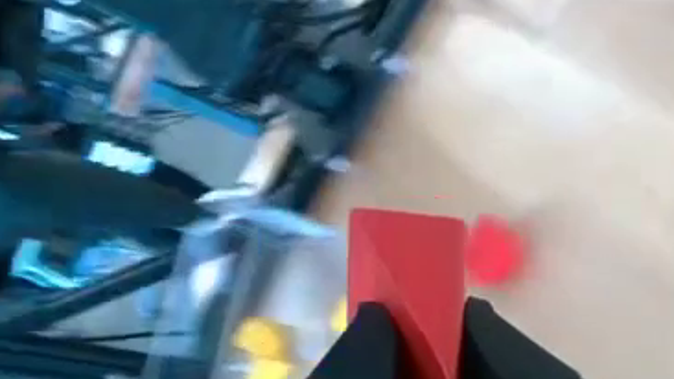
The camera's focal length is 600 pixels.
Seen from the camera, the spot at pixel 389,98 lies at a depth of 54.9 cm.
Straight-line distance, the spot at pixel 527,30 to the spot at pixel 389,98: 15.5 cm.
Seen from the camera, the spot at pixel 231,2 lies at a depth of 50.7 cm.
